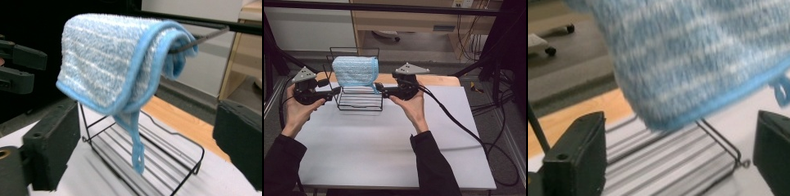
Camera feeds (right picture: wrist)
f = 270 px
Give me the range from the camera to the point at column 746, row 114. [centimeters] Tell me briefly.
About 44.7cm from the camera.
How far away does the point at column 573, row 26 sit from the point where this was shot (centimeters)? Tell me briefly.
Roughly 200.8cm.
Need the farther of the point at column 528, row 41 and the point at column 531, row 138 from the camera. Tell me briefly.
Farther: the point at column 528, row 41
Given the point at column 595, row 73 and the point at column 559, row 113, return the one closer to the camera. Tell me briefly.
the point at column 559, row 113
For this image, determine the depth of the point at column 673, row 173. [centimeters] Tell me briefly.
Close to 35.3cm.
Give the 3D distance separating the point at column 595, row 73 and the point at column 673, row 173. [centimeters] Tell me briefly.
Best guess: 132.7cm.
